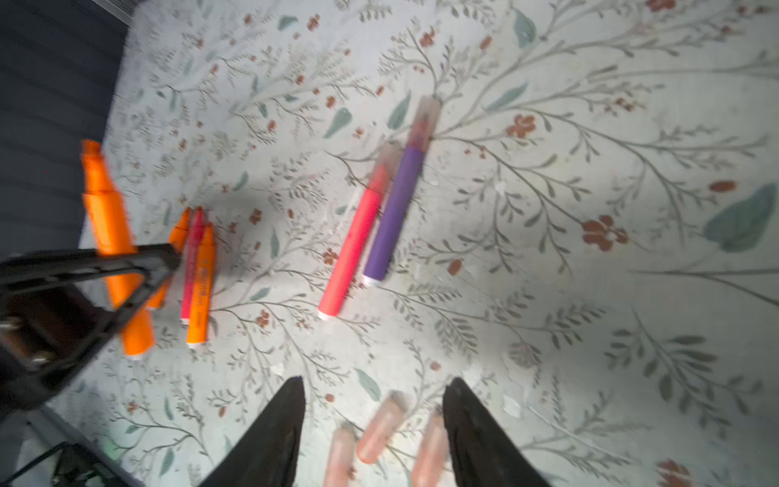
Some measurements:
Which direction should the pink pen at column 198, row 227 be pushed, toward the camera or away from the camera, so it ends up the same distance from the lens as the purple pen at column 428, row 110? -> toward the camera
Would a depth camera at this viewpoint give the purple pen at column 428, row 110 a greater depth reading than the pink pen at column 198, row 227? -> no
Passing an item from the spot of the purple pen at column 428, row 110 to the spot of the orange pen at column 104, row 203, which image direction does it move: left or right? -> left
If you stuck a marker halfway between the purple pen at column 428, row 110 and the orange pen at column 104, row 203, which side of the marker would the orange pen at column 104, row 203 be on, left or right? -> left
